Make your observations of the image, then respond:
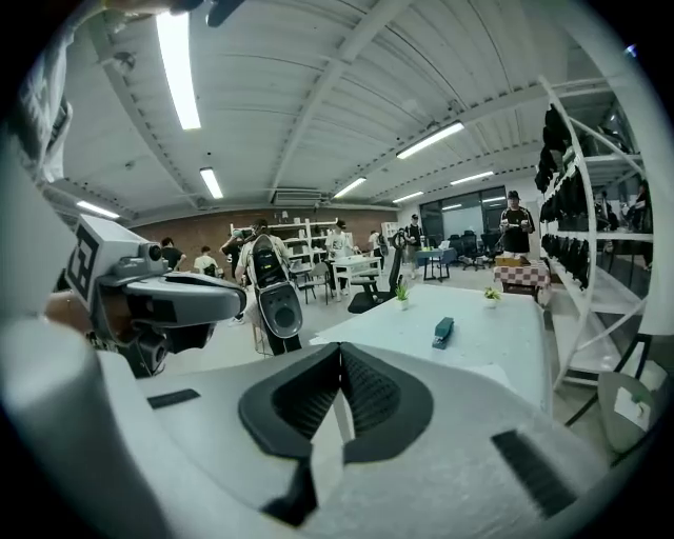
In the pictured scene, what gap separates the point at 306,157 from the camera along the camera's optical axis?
9.105ft

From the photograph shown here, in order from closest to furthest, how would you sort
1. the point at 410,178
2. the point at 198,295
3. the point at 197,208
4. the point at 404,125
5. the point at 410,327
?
1. the point at 198,295
2. the point at 410,327
3. the point at 404,125
4. the point at 197,208
5. the point at 410,178

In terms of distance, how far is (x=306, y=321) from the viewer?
2420 mm

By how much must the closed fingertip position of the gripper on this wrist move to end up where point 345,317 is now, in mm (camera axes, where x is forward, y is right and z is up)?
(2283, 114, -773)

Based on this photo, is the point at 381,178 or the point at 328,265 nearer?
the point at 328,265

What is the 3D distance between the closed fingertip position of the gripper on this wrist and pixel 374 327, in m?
0.499

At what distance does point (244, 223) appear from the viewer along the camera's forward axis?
12.740 feet

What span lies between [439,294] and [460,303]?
6.16 inches

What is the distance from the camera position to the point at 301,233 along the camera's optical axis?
446.8 centimetres

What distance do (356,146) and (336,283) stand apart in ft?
8.947

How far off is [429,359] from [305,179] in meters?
4.319

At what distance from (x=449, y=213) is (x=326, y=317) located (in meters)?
5.260

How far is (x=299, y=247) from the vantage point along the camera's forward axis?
4468 millimetres

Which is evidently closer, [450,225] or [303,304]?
[303,304]

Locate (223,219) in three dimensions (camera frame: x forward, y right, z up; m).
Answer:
(3.656, -3.140, 1.230)

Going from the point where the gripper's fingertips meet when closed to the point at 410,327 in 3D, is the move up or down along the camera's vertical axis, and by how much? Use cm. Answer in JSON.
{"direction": "down", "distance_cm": 17.0}

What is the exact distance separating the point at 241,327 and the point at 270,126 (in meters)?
3.179

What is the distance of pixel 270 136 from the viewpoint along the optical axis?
194.2 centimetres

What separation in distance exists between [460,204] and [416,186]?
5.550 feet

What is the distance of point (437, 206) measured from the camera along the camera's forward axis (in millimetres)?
4675

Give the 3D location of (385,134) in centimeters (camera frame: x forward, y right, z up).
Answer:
(226.0, 82.7, 230.7)

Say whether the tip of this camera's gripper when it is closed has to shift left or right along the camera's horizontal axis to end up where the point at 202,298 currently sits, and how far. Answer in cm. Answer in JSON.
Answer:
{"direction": "left", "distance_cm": 9.8}

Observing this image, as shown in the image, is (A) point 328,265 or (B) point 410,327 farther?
(A) point 328,265

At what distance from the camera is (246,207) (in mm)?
3852

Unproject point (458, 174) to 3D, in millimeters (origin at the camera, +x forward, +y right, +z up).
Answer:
(3458, 3367, 2552)

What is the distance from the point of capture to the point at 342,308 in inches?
108.16

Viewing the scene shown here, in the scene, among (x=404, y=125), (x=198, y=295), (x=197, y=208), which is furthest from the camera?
(x=197, y=208)
